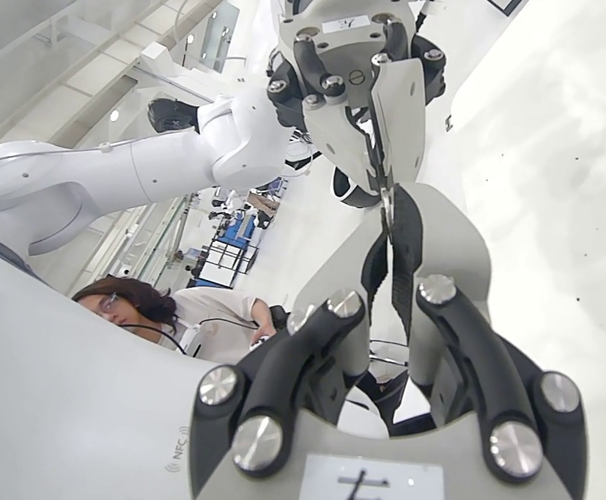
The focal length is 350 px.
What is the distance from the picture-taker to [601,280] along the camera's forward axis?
7.83 inches

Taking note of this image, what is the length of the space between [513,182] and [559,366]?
179 millimetres

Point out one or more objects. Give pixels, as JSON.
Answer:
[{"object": "key", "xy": [383, 199]}]

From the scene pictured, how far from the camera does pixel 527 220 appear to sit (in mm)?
278

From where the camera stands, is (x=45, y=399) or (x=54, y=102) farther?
(x=54, y=102)

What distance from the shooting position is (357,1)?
16.9cm

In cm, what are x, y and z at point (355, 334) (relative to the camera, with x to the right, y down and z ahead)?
(1.3, 2.0, 8.8)

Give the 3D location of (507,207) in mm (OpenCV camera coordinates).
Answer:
(200, -41, 309)

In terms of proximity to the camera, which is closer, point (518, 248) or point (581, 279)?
point (581, 279)

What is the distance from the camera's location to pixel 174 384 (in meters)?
0.40

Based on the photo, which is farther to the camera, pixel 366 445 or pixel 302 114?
pixel 302 114

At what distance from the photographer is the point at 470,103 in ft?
1.45

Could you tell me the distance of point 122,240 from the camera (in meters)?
4.76

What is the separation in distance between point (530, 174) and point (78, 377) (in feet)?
1.55

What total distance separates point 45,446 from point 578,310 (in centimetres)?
44.2

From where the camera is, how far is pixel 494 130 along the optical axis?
366 millimetres

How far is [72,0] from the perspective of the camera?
12.119 ft
